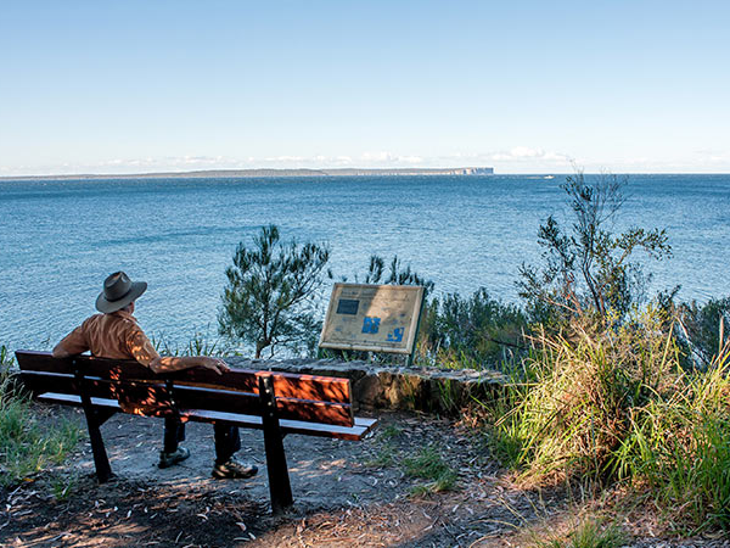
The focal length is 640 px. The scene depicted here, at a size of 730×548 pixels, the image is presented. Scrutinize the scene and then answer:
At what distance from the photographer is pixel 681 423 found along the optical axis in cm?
353

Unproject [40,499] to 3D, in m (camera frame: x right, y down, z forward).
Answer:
(-1.88, 1.31, 3.78)

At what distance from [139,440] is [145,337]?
1490mm

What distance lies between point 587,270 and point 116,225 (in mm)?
45184

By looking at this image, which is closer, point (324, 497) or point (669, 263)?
point (324, 497)

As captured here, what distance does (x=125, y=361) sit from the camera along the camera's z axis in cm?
374

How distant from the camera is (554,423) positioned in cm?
389

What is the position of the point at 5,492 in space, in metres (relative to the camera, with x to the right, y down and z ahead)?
(-2.13, 1.29, 3.85)

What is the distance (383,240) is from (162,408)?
33706 millimetres

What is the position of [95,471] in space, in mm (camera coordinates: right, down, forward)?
(-1740, 1278, 4187)

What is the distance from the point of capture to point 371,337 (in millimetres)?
6352

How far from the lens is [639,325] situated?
189 inches

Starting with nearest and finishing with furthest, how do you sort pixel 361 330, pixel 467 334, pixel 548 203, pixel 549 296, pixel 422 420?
pixel 422 420, pixel 361 330, pixel 549 296, pixel 467 334, pixel 548 203

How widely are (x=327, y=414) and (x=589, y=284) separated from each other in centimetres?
846

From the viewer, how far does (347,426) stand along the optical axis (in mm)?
3470

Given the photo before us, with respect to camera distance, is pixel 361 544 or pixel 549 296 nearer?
pixel 361 544

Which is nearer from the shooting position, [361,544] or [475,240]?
[361,544]

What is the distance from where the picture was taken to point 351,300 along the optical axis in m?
6.63

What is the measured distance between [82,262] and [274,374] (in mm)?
28795

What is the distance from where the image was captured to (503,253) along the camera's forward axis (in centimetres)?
3027

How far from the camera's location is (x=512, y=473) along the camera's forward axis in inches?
154

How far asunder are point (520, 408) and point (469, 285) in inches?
687

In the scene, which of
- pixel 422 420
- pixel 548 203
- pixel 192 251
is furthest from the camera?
pixel 548 203
